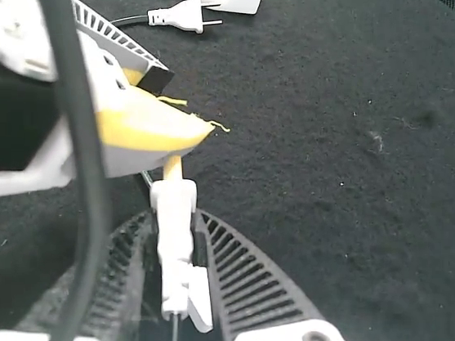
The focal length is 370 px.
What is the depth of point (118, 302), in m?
0.088
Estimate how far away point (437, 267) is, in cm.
21.3
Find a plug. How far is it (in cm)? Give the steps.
Pixel: (185, 15)
Opposite edges: (179, 3), (187, 30)
Apparent size = √((187 − 179)² + (30 − 3)²) = 28 px
Physical size ≈ 2.0 cm
Distance from the camera = focal length × physical size ÷ apparent size = 370 × 2.0 ÷ 28 = 26.4 cm
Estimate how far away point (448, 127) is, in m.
0.274
